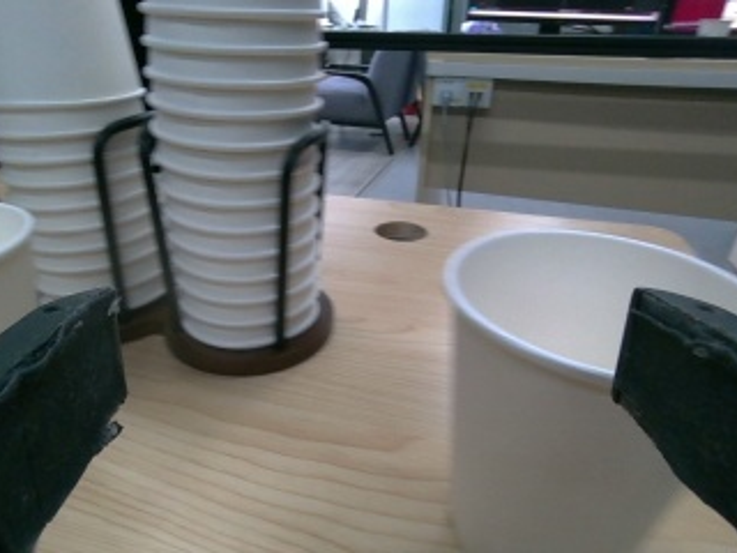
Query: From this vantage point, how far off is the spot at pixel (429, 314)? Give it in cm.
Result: 34.2 centimetres
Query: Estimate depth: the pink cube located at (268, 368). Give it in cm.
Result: Not in the image
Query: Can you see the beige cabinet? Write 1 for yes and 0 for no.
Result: 1
